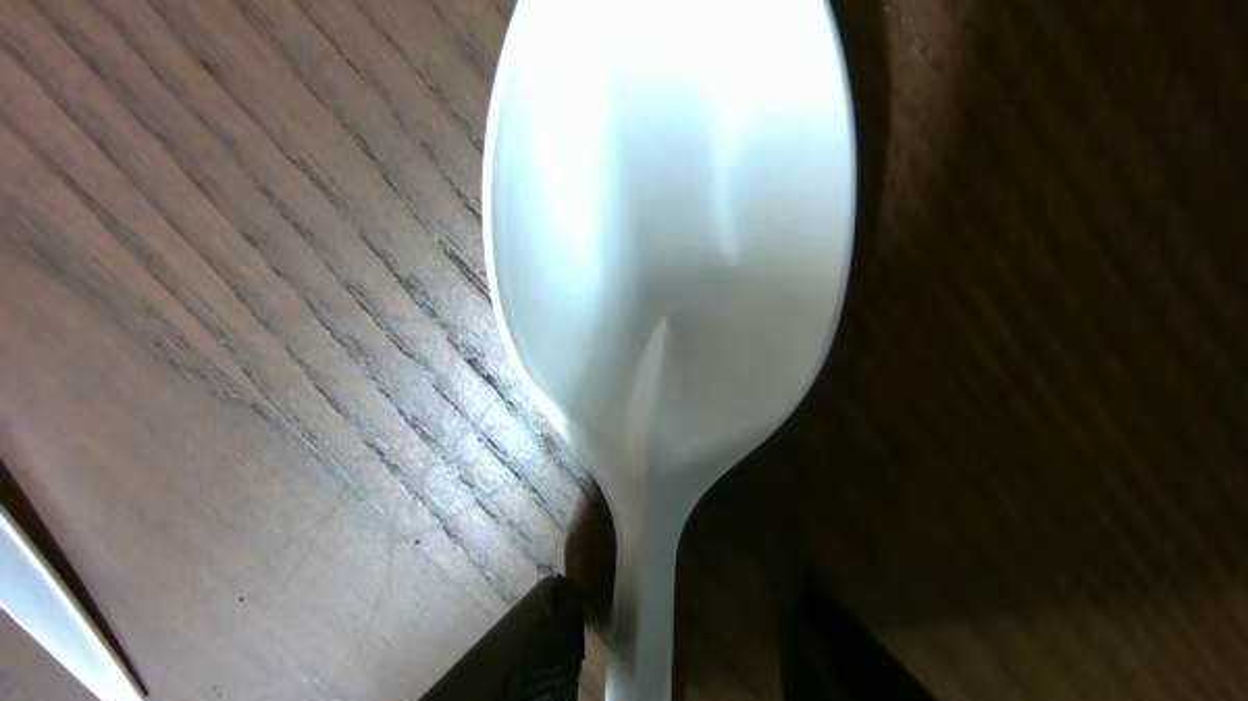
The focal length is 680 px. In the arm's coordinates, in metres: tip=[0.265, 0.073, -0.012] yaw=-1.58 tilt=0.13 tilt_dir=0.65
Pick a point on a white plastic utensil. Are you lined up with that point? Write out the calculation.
White plastic utensil: pixel (672, 125)
Spot straight below the gripper: (665, 614)
Offset right in the picture ≈ 0.000 m
Offset up in the picture ≈ 0.064 m
Picture right, in the arm's axes = (cos(yaw), sin(yaw)) = (cos(-1.58), sin(-1.58)) = (-0.009, -1.000)
Picture up, in the arm's axes = (-sin(yaw), cos(yaw)) = (1.000, -0.009)
Move = offset right × picture right + offset up × picture up = 0.000 × (-0.009, -1.000) + 0.064 × (1.000, -0.009) = (0.064, -0.001) m
Goal = tip + move = (0.265, 0.073) + (0.064, -0.001) = (0.329, 0.072) m
Length of the move = √(0.064² + (-0.001)²) = 0.064 m
Lined up (within 0.02 m)? 0.064 ≥ 0.02, so no
